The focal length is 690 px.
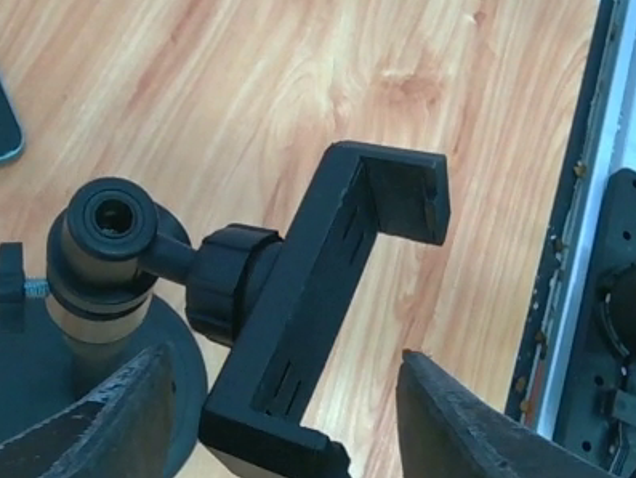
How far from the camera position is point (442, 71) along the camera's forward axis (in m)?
0.459

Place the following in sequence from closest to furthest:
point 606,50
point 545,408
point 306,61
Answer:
point 545,408
point 306,61
point 606,50

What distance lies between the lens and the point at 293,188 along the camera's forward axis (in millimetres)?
397

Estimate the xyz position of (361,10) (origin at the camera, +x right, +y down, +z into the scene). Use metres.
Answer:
(0.027, -0.146, 0.455)

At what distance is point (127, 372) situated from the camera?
123 millimetres

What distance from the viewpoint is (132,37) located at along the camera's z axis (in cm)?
39.7

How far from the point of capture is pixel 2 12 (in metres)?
0.378

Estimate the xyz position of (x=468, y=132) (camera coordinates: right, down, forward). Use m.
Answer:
(0.095, -0.067, 0.449)

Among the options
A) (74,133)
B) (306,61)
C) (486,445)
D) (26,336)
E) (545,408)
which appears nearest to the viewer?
(486,445)

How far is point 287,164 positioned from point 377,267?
7.8 cm

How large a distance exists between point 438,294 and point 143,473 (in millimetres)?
304

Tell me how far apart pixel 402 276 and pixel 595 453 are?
0.488ft

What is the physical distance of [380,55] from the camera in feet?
1.469

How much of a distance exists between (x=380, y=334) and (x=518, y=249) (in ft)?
0.363

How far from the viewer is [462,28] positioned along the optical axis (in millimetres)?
477

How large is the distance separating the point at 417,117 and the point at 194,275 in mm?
322

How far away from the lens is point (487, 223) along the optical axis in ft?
1.412

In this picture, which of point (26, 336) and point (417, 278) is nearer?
point (26, 336)

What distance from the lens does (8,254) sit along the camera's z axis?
6.86 inches

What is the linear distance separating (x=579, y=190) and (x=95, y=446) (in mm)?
431

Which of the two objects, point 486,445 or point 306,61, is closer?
point 486,445

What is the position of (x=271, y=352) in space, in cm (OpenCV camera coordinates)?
(-0.9, 2.0, 12.4)

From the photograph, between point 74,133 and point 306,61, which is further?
point 306,61
